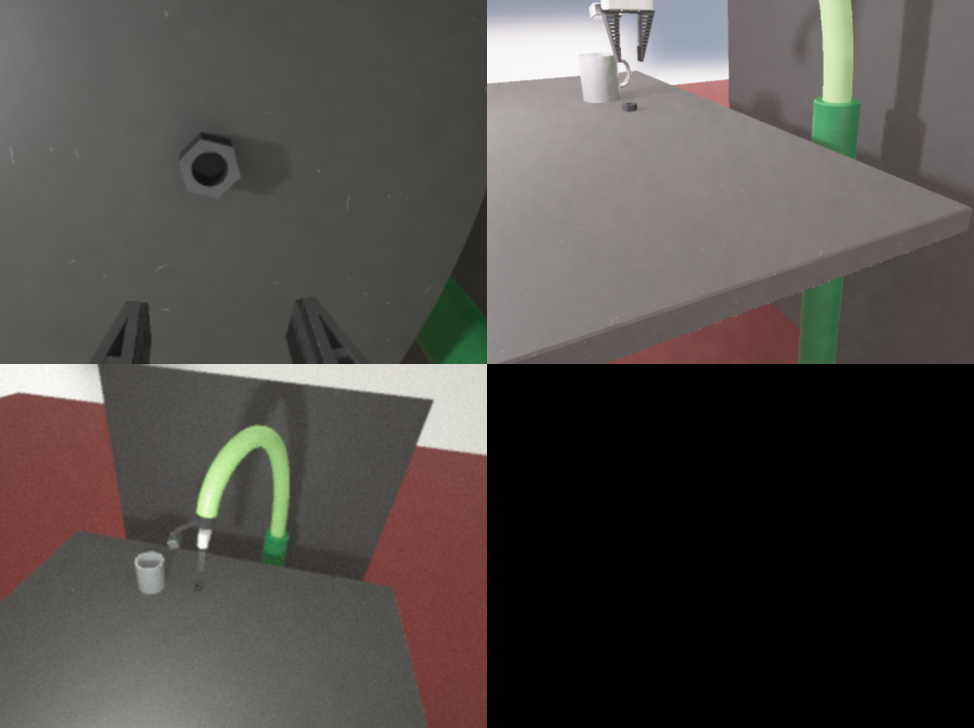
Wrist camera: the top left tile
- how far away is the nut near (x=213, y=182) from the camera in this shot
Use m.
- 0.175 m
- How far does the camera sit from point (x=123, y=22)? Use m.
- 0.150 m
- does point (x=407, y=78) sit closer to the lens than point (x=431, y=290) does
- yes
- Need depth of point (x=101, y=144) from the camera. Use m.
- 0.170 m
